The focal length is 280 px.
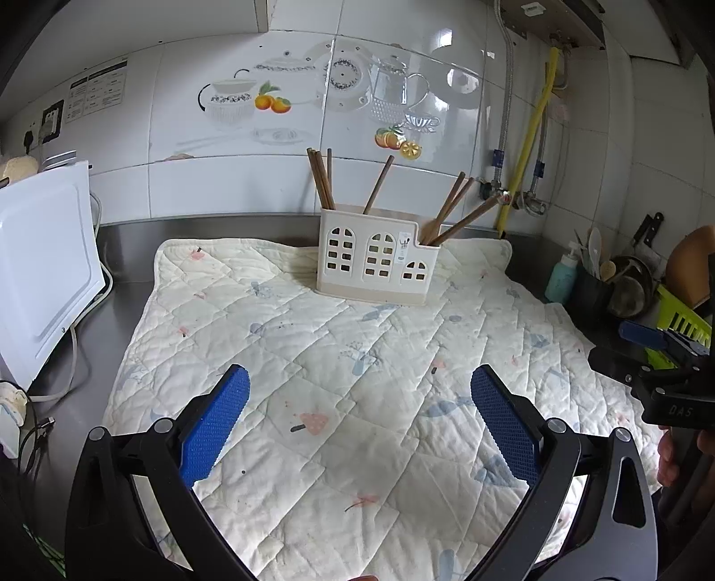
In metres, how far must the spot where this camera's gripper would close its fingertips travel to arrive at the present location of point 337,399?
0.159

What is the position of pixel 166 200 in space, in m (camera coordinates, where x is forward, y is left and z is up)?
(0.399, 0.360, 0.164)

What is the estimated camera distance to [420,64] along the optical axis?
15.64 inches

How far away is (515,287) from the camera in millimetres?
590

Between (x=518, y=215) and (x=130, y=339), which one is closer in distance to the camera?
(x=130, y=339)

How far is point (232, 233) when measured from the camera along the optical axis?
450 mm

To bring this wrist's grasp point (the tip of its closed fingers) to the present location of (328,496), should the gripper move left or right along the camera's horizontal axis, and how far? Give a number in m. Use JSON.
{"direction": "left", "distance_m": 0.025}

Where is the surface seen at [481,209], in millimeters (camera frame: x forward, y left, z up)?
(360, -174, 115)

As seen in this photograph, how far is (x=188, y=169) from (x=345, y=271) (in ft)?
1.116

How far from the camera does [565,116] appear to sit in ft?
1.535

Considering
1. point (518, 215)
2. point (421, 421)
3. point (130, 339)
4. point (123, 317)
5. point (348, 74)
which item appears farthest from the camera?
point (518, 215)

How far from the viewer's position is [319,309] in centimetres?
41.5

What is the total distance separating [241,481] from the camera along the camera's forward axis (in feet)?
0.549

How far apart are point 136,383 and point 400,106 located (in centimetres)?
59.9

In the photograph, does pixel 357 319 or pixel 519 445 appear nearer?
pixel 519 445

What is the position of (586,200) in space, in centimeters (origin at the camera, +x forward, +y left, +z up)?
(51.5, -59.7, 23.4)

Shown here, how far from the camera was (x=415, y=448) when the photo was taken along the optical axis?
0.729 ft

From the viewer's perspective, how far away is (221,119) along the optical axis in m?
0.365

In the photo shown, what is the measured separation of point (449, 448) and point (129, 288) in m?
0.595

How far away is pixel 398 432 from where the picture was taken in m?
0.238

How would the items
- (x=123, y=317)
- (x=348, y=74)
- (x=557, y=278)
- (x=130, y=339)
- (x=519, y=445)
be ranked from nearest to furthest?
(x=519, y=445) < (x=130, y=339) < (x=123, y=317) < (x=348, y=74) < (x=557, y=278)

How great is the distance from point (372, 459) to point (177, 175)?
521 mm

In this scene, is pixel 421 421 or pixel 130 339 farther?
pixel 130 339

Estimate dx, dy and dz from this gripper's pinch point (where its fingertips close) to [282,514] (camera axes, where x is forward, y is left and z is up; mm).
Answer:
(19, 58, -134)

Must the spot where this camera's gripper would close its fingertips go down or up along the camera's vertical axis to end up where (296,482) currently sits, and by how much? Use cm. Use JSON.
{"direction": "down", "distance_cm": 12.1}

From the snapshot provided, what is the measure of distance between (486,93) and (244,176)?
0.543 meters

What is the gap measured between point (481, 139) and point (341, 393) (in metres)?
0.578
